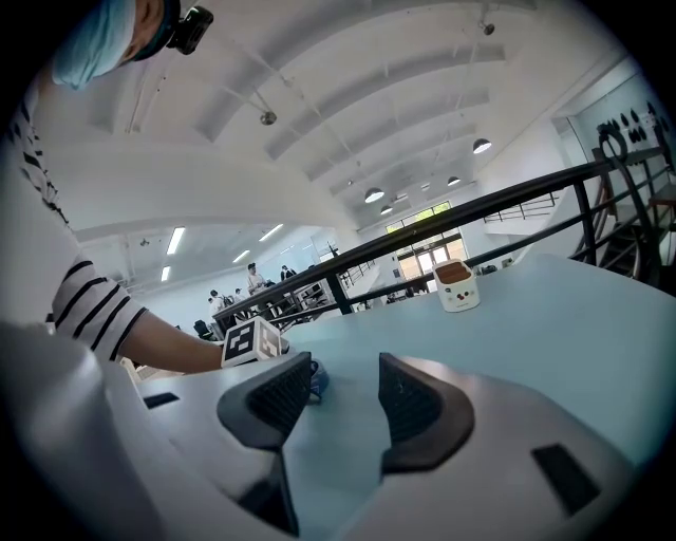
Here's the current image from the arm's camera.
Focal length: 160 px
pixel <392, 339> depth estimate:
15.2 inches
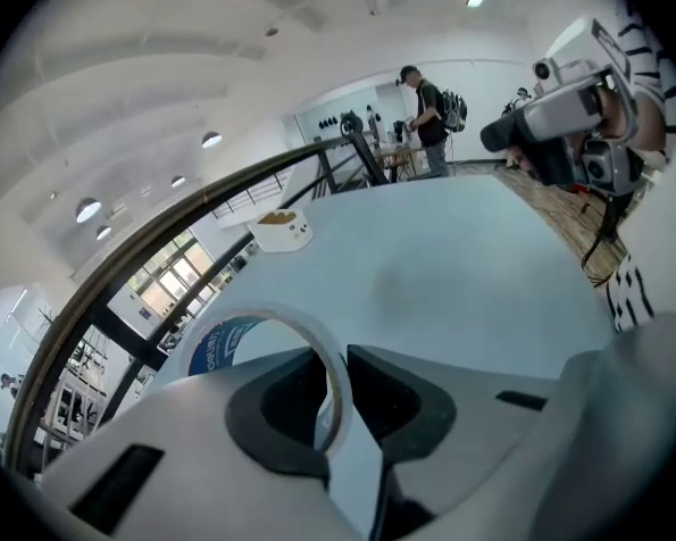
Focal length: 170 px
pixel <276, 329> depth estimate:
11.0 inches
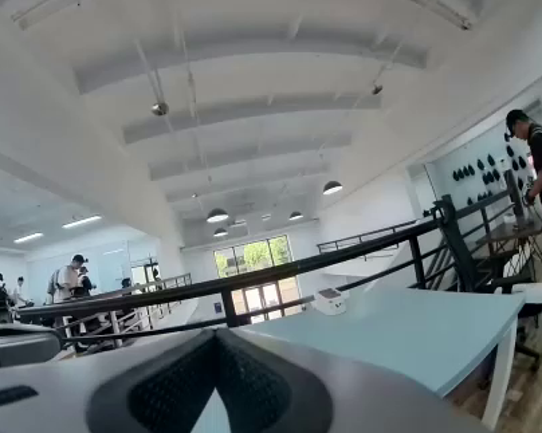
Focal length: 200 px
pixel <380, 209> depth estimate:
212.6 inches
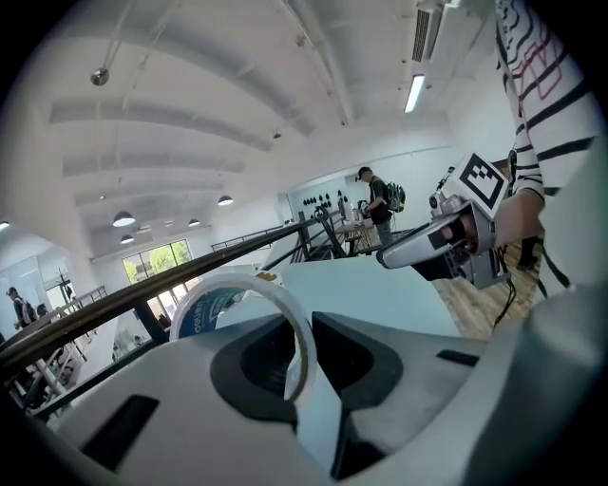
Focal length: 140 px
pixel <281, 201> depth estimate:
204.6 inches
